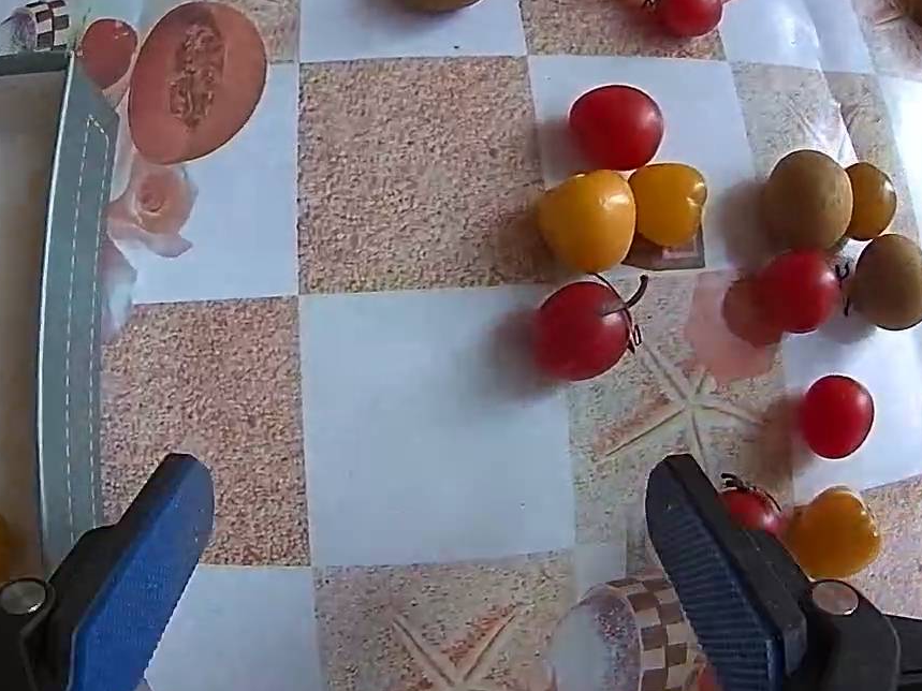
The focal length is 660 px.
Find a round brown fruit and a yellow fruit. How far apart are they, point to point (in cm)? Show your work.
Round brown fruit: pixel (806, 197), depth ≈ 15.0 cm
Yellow fruit: pixel (585, 217), depth ≈ 14.8 cm
Offset across the image ≈ 6.2 cm
Depth offset = 15.0 − 14.8 = 0.2 cm
Distance = √(offset across the image² + depth offset²) = √(6.2² + 0.2²) = 6.2 cm
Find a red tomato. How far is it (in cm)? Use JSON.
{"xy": [615, 120], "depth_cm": 15.8}
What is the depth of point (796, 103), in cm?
18.0
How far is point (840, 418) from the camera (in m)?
0.144
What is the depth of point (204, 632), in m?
0.143
